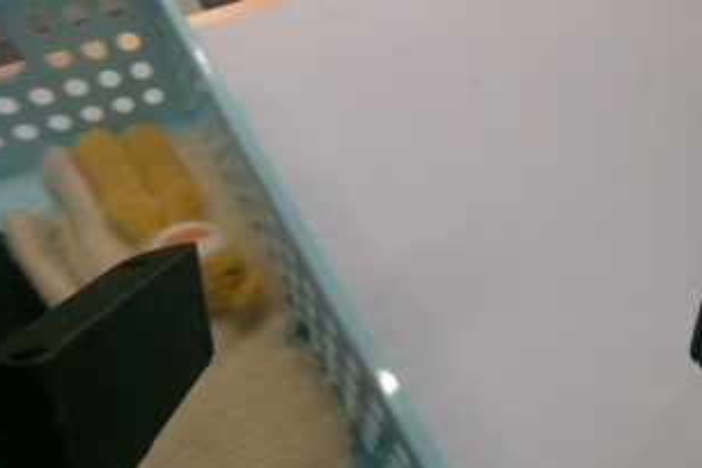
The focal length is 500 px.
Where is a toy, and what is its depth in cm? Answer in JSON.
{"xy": [131, 166], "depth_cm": 21.8}
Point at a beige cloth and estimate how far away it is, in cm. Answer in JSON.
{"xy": [253, 448], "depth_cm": 15.8}
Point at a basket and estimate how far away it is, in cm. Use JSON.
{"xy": [113, 72], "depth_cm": 23.8}
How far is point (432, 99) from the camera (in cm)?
30.8
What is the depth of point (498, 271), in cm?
25.3
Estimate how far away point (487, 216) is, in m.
0.27
